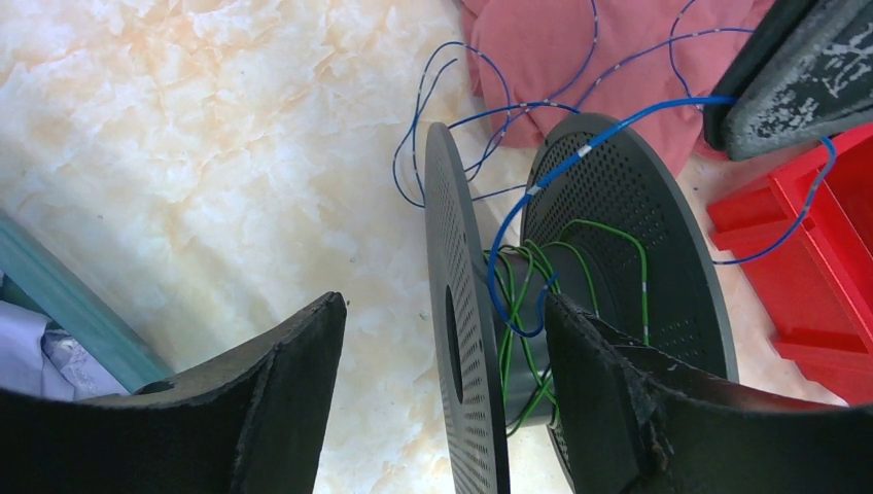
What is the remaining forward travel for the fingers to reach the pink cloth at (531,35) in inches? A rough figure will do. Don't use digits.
eight inches

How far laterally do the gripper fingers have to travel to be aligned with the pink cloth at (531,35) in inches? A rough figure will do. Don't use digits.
right two inches

